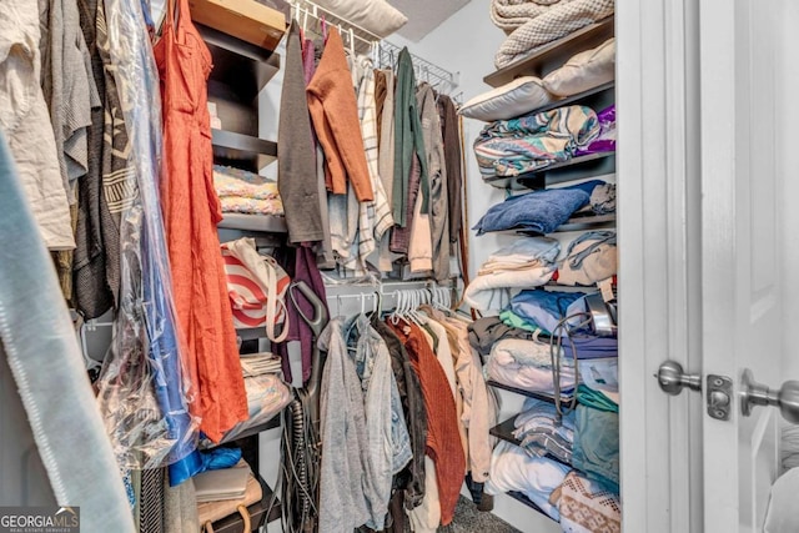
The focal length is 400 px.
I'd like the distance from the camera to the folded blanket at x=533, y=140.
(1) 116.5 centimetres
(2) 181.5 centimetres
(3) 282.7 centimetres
1
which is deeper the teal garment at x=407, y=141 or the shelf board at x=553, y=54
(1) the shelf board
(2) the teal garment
2
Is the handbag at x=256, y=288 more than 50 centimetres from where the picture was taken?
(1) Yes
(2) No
1
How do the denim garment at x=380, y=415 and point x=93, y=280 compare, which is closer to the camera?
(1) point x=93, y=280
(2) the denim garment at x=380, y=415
1
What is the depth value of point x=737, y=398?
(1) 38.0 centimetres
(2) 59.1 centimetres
2
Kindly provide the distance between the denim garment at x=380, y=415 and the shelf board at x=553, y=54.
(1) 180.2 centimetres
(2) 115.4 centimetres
2
